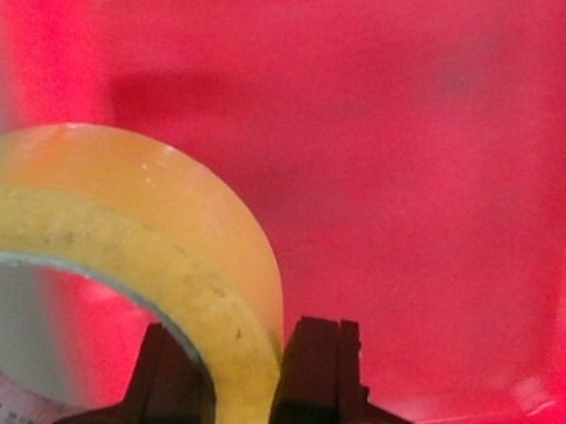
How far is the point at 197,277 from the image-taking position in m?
0.123

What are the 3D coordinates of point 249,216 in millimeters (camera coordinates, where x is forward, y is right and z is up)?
(158, -8, -1)

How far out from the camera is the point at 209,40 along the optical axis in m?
0.248

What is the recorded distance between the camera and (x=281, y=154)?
0.901ft

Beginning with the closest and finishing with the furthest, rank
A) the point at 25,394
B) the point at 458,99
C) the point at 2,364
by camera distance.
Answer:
the point at 25,394
the point at 458,99
the point at 2,364

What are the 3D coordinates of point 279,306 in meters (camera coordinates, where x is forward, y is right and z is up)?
(0.148, -0.001, -0.021)

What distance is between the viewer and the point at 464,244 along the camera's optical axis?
0.304 meters

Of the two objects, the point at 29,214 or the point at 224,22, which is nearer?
the point at 29,214

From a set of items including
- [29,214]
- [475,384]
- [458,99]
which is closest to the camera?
[29,214]

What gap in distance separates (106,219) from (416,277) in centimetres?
21.8

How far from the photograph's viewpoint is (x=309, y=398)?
119 mm

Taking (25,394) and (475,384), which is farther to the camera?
(475,384)

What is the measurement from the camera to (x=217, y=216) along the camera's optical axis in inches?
5.59

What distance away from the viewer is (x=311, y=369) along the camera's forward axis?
0.128 m

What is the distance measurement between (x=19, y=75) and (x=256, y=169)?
0.101 meters

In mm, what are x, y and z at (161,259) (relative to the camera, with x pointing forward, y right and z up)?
(121, -23, -9)

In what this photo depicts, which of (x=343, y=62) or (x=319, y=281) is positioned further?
(x=319, y=281)

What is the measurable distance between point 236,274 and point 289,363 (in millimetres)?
20

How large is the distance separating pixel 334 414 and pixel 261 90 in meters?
0.166

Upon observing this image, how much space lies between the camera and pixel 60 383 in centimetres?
33.1

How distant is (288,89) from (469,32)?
77mm

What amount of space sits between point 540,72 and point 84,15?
0.186 meters

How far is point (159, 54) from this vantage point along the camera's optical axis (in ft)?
0.818
